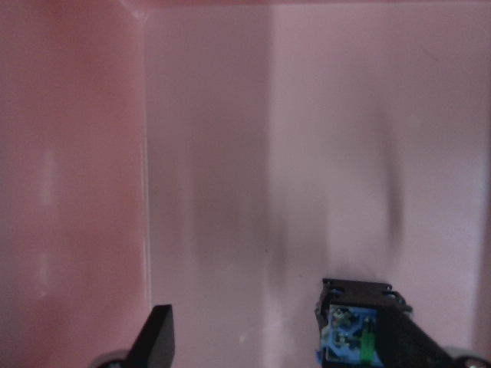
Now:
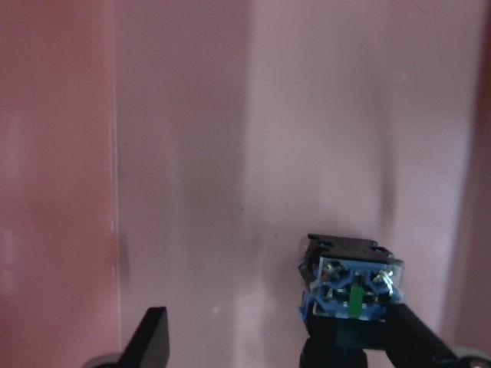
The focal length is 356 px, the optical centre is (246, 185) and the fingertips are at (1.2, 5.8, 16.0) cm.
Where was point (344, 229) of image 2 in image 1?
[359, 273]
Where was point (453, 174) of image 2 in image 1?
[474, 212]
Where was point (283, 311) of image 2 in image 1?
[301, 352]
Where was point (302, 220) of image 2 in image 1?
[319, 263]
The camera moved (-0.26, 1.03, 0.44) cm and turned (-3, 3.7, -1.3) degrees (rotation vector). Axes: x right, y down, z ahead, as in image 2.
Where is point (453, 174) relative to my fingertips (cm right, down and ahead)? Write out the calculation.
Same point in image 1: (474, 212)
Lens distortion: small
With the camera's turn undone = (474, 212) rotated by (3, -3.7, 1.3) degrees = (442, 197)
Shift in y = 197 - 174 = 23 px
Pixels from centre = 197 - 185 = 12 px
Depth = (focal length * move down - pixels from centre * move ahead) / shift = (356 * 1.03 - 12 * 0.44) / 23 = (366.68 - 5.28) / 23 = 361.4 / 23 = 15.7 cm
Right of the camera = (x - centre x) * depth / focal length = (453 - 246) * 15.7 / 356 = 9.1 cm
Down from the camera = (y - centre y) * depth / focal length = (174 - 185) * 15.7 / 356 = -0.5 cm
Offset = (right, down, depth) - fingertips = (9.1, -0.5, 15.7) - (1.2, 5.8, 16.0) = (7.9, -6.3, -0.3) cm
Between the fingers? no
